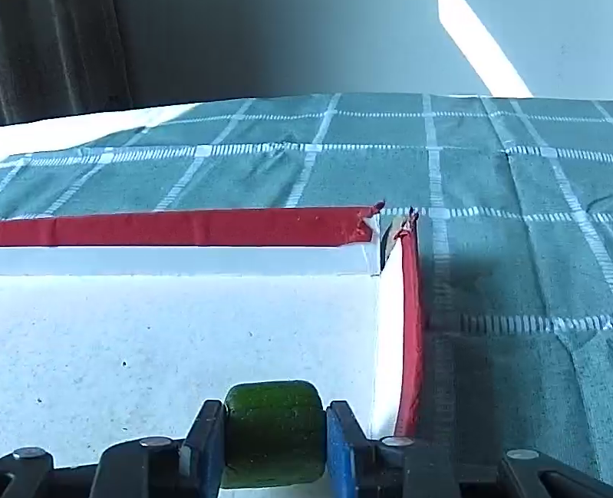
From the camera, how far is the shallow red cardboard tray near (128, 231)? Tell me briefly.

28.7 cm from the camera.

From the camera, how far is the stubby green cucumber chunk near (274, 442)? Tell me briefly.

13.1 cm from the camera.

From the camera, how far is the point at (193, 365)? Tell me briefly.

23.2 cm from the camera.

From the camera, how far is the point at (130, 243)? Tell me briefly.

28.8 cm from the camera.

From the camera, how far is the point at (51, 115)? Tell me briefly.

116.2 cm from the camera.

